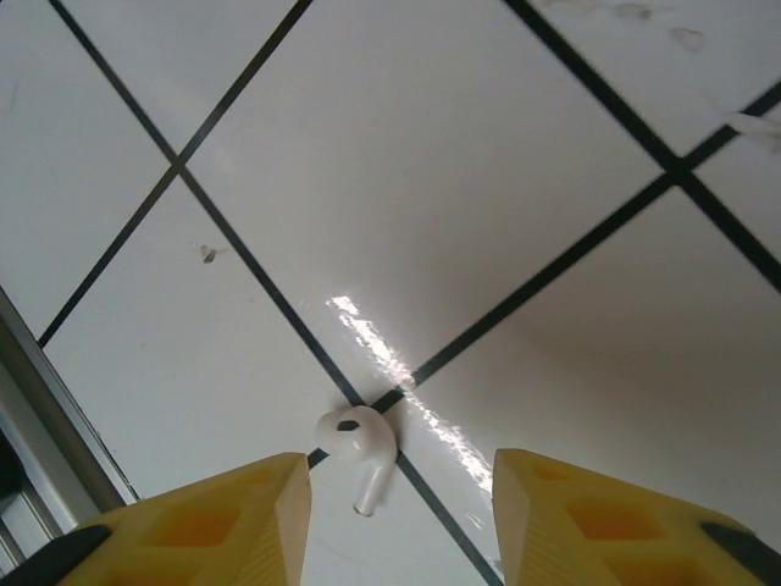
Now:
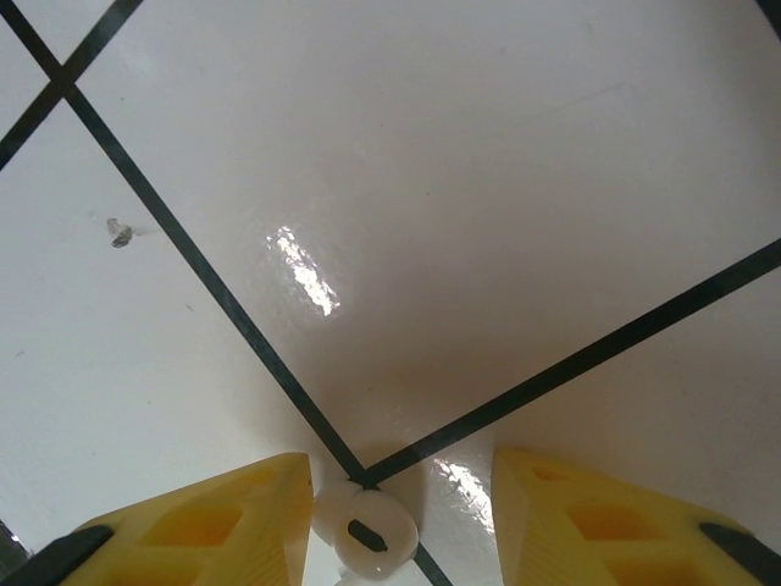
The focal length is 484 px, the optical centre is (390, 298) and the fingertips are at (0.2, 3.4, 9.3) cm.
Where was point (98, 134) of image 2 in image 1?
[197, 194]
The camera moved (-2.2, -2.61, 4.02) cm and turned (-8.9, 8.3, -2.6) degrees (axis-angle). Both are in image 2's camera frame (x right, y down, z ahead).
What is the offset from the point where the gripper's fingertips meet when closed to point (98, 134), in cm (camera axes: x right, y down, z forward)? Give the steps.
In image 1: (197, 194)
Lens distortion: small
With the camera's turn undone = (197, 194) rotated by (8.9, -8.3, 2.6) degrees = (105, 89)
Shift in y = 89 - 134 = -45 px
Pixels from centre = 89 - 298 = -209 px
Depth = (focal length * move down - pixels from centre * move ahead) / shift = (484 * (-2.61) - (-209) * 4.02) / (-45) = (-1263.24 - (-840.18)) / (-45) = -423.06 / (-45) = 9.4 cm
Right of the camera = (x - centre x) * depth / focal length = (98 - 390) * 9.4 / 484 = -5.7 cm
Down from the camera = (y - centre y) * depth / focal length = (134 - 298) * 9.4 / 484 = -3.2 cm
From the fingertips = (right, down, depth) - fingertips = (-5.7, -3.2, 9.4) - (0.2, 3.4, 9.3) = (-5.9, -6.6, 0.1) cm
Between the fingers? no
